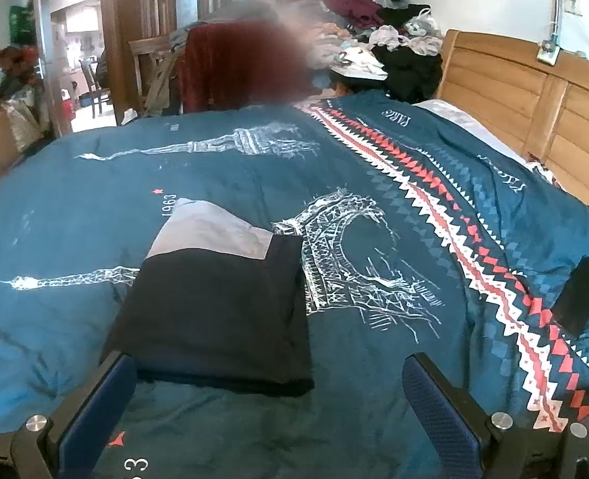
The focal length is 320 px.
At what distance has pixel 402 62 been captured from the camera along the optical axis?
126.3 cm

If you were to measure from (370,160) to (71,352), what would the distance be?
0.777 meters

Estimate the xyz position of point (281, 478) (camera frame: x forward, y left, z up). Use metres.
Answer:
(0.252, 0.009, -0.238)

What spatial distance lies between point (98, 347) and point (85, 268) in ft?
0.617

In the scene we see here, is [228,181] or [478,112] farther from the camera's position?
[478,112]

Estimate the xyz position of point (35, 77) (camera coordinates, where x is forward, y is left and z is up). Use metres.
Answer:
(1.431, 1.756, 1.194)

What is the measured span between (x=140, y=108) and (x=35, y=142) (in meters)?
0.782

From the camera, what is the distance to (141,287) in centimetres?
41.7

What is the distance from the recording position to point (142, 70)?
1.638 m

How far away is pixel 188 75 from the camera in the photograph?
54.17 inches

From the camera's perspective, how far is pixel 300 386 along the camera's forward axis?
33.3cm

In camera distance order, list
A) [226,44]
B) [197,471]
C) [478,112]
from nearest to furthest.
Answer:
1. [197,471]
2. [478,112]
3. [226,44]

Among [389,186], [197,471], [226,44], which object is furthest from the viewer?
[226,44]

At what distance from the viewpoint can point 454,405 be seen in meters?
0.074

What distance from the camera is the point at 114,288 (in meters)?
0.439

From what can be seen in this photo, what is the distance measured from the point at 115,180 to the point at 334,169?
0.566 meters

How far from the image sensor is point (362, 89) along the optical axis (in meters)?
1.378

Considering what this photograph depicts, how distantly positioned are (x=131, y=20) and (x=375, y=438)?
2297 mm

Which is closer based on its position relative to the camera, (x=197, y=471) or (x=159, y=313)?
(x=197, y=471)

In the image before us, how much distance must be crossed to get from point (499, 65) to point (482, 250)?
0.918 meters

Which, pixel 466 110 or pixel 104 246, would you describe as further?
pixel 466 110

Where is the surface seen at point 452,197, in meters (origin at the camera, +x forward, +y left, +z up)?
(0.652, -0.359, 0.100)

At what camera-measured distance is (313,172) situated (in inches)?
29.82
